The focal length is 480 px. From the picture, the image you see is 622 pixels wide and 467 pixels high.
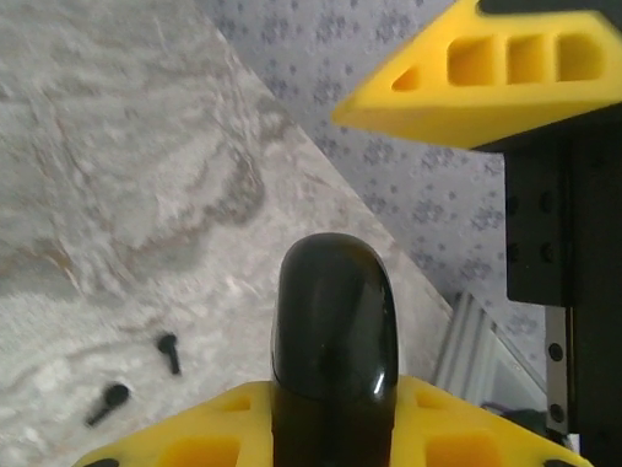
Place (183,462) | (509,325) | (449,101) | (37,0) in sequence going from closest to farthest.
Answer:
(183,462)
(449,101)
(37,0)
(509,325)

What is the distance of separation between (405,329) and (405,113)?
0.51m

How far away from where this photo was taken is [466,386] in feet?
2.02

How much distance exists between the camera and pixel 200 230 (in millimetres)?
457

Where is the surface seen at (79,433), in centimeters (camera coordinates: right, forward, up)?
(-14.8, 30.8, -12.7)

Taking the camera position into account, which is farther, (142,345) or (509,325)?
(509,325)

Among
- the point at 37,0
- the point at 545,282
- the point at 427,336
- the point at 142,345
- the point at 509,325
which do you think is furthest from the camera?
the point at 509,325

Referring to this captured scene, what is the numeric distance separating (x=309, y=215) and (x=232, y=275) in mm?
157

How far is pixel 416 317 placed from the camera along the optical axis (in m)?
0.62

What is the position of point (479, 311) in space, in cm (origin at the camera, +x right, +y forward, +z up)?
(25.9, 73.7, -12.0)

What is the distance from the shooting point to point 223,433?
0.229 ft

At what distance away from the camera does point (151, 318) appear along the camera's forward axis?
37.9cm

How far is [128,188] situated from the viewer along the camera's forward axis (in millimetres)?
426

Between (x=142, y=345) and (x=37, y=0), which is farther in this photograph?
(x=37, y=0)

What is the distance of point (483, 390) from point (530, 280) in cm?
54.4

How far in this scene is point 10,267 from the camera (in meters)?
0.33

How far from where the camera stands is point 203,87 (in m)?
0.56

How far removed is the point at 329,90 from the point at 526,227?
1.904 feet

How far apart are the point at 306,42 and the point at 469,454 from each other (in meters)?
0.68

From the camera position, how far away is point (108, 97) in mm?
463

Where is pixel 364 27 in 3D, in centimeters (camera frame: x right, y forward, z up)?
(7.2, 63.6, 27.4)

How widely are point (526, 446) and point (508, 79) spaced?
7.7 cm

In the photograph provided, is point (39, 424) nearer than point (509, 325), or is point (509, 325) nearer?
point (39, 424)
